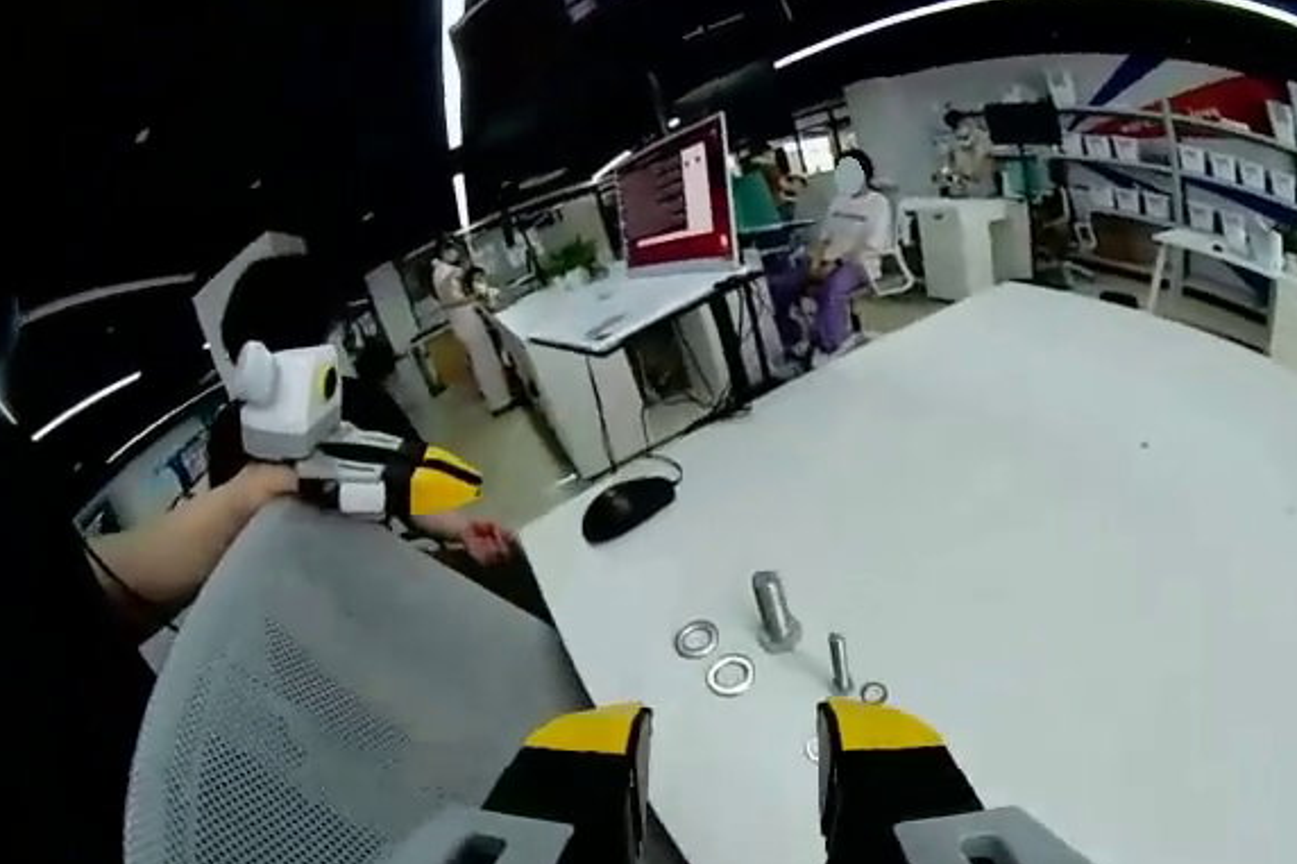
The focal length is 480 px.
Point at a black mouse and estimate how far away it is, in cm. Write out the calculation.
Pixel: (629, 502)
Edges: (583, 531), (668, 478)
Size in pixels = √((668 - 583)² + (531 - 478)²) = 100 px
True size ≈ 11.0 cm
Distance = focal length × true size / size in pixels = 480 × 11.0 / 100 = 52.8 cm
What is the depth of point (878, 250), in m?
2.278
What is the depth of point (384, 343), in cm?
427.0
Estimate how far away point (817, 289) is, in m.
2.329
